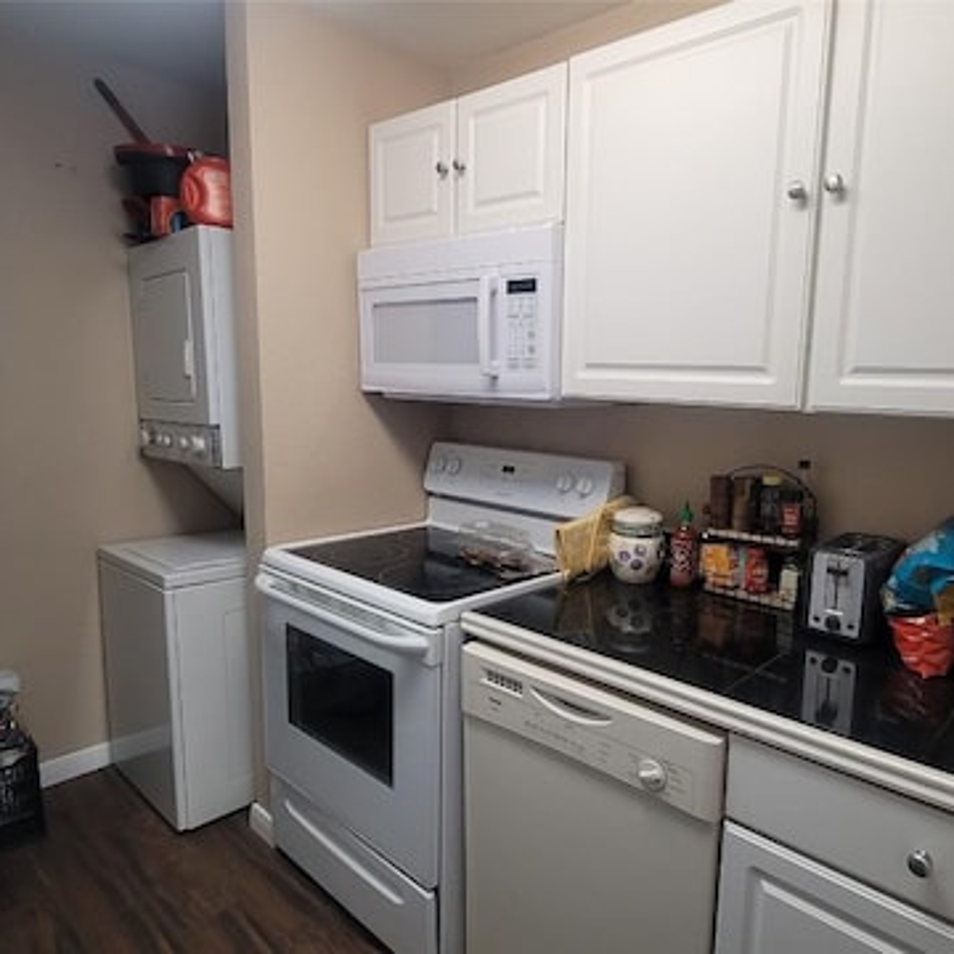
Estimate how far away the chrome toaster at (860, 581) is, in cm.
140.4
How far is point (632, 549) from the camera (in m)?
1.78
